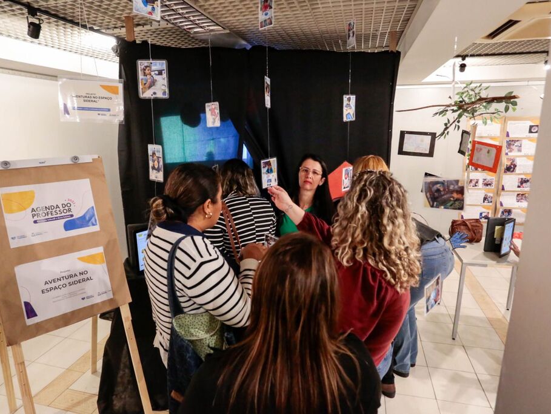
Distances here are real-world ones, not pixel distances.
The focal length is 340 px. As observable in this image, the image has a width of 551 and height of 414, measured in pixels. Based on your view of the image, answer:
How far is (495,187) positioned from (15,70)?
19.8 feet

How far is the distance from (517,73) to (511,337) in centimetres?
465

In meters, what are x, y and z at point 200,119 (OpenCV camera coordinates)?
(-0.63, -0.73, 2.82)

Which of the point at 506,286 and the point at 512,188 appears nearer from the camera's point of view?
the point at 506,286

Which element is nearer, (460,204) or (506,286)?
(460,204)

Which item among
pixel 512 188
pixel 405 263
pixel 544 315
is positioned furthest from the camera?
pixel 512 188

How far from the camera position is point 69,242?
5.54 ft

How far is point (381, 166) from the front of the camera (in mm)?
2492

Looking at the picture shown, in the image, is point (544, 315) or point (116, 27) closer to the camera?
point (544, 315)

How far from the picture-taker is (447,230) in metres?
5.32

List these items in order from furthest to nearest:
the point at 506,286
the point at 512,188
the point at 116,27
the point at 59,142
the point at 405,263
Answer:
the point at 512,188 → the point at 506,286 → the point at 59,142 → the point at 116,27 → the point at 405,263

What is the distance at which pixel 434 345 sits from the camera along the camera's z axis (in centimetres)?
290

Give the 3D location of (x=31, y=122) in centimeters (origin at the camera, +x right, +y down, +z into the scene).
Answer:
(-213, -74, 289)

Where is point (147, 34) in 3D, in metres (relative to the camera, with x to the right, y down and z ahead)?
(-1.04, -1.40, 2.73)

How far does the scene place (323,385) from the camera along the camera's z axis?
0.82m

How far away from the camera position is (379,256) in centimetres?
134

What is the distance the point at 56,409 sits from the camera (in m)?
2.17

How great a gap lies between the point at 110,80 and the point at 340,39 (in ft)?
6.13

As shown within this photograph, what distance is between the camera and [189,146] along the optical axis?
2.84 metres

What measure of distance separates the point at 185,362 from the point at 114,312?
1001 millimetres

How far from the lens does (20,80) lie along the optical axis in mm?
2785

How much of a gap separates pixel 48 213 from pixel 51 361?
66.7 inches

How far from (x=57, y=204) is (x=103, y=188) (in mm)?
244
